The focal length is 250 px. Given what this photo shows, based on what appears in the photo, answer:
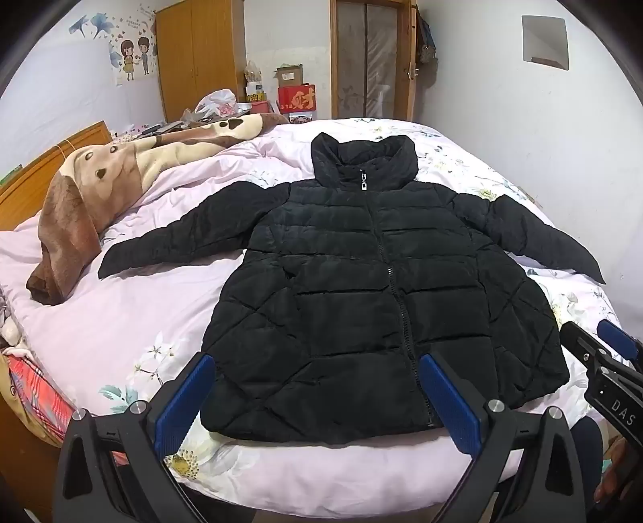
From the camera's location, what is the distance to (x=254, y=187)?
47.7 centimetres

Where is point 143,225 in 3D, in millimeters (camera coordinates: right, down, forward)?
(-492, -155, 559)

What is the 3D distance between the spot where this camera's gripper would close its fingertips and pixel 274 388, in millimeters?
120

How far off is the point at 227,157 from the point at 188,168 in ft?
0.46

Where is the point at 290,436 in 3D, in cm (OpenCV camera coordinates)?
(-2.5, 14.1, 19.1)

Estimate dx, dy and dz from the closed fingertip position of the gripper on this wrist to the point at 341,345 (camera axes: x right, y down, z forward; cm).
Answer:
(2.4, 3.3, 12.1)

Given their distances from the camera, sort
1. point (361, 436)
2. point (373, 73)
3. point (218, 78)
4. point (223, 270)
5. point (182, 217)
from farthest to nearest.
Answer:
point (373, 73)
point (218, 78)
point (182, 217)
point (223, 270)
point (361, 436)

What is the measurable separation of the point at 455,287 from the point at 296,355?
21.5 cm

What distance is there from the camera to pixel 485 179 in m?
0.57

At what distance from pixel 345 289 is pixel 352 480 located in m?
0.22

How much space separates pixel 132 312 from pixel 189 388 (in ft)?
1.18

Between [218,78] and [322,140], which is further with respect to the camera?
[218,78]

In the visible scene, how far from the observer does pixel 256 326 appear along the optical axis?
27.4cm

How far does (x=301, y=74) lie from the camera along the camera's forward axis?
195.1 centimetres

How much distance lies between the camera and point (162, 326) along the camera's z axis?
308 millimetres

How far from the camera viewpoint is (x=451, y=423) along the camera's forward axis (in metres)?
0.07

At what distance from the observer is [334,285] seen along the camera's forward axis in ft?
1.02

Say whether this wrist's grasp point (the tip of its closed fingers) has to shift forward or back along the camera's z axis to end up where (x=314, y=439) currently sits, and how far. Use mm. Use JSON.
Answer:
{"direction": "forward", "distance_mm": 61}

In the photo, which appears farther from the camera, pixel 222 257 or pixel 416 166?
pixel 416 166

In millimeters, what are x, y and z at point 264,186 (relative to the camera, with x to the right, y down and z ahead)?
(-142, -247, 605)

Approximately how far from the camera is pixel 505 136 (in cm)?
104.8

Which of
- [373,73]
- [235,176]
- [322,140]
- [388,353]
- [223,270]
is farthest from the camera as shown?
[373,73]

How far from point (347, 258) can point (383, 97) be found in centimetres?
321.0

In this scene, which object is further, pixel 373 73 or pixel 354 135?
pixel 373 73

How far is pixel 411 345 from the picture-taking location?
24.1 cm

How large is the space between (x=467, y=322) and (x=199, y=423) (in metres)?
0.32

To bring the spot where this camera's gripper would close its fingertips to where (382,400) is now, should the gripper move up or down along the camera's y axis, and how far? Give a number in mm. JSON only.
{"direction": "down", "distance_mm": 76}
